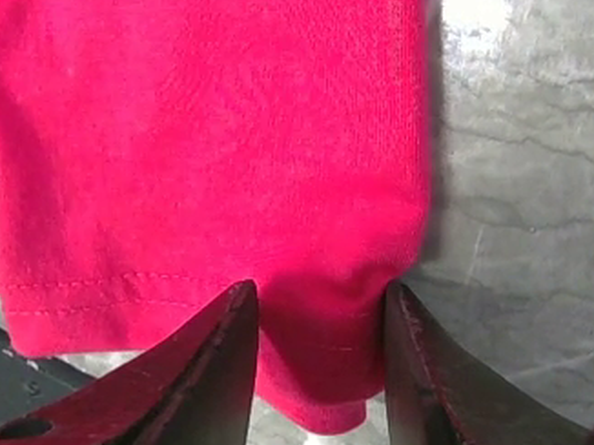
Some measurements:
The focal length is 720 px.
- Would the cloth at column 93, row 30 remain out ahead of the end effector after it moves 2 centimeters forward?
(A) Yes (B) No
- A
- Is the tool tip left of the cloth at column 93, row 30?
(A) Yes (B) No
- B
